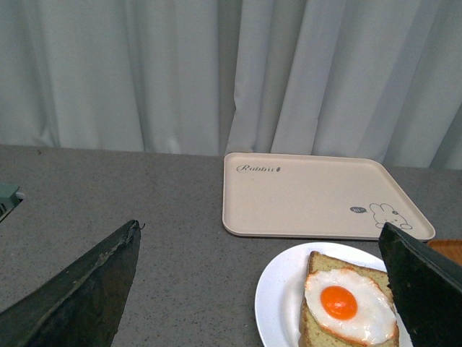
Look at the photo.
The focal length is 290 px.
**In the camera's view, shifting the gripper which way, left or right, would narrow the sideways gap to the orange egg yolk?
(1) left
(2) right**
2

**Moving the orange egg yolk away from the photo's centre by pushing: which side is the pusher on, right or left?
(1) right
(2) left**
2

